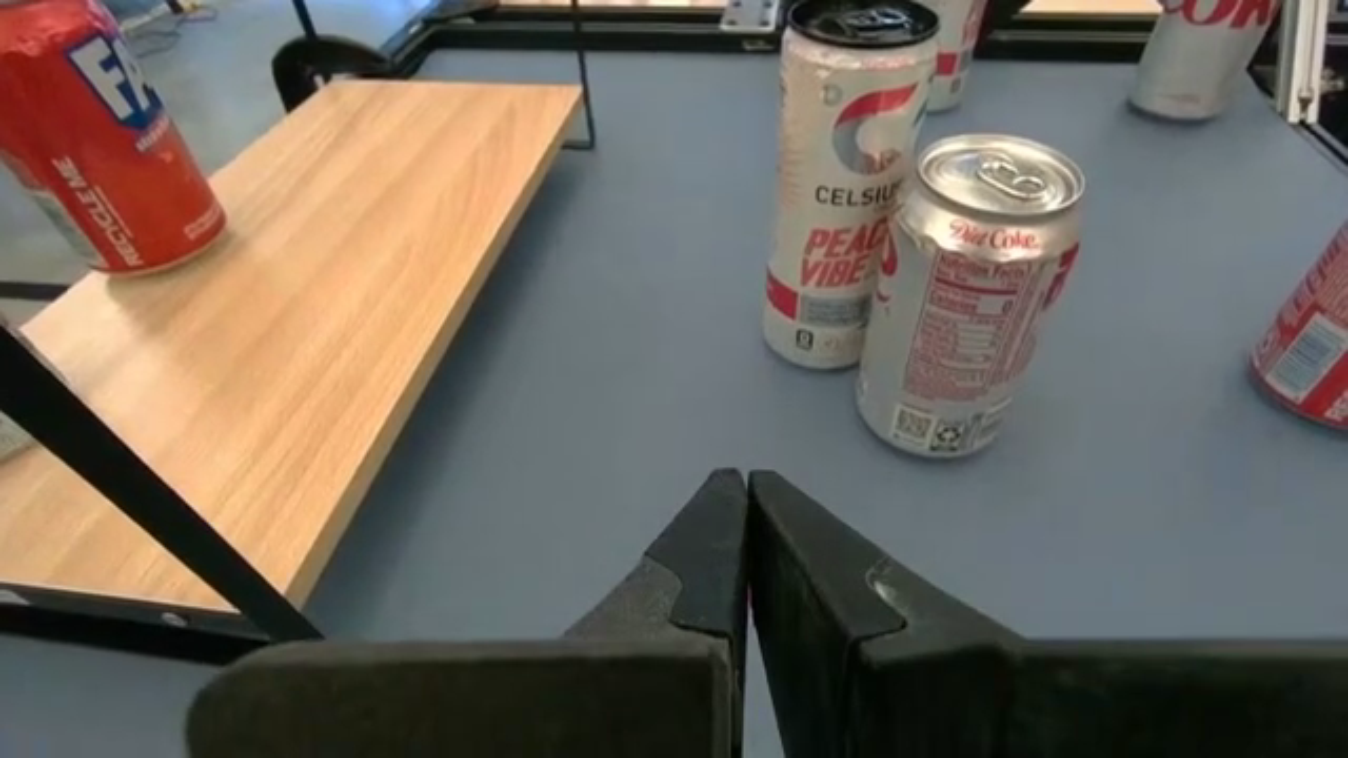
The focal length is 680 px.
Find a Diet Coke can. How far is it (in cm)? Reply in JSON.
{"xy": [969, 295], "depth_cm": 23.0}
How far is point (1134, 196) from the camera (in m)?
0.45
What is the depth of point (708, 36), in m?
0.65
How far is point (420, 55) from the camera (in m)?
0.64
